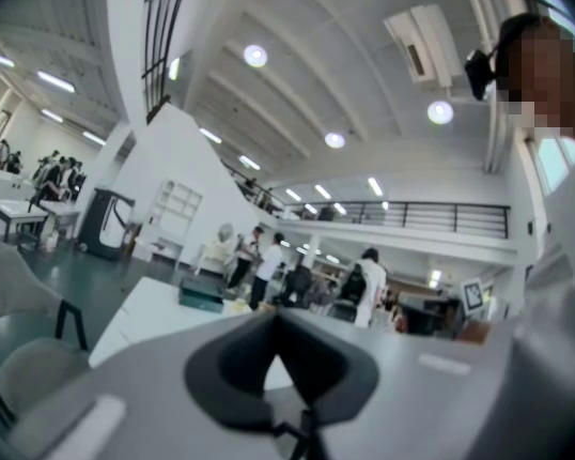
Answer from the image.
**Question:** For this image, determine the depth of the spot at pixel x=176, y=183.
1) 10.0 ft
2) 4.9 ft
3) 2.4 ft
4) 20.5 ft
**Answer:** 1

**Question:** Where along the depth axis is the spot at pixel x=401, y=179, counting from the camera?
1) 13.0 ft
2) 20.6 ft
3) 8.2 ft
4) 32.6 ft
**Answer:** 1

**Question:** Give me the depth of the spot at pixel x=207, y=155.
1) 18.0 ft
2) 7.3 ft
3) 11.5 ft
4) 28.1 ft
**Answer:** 3

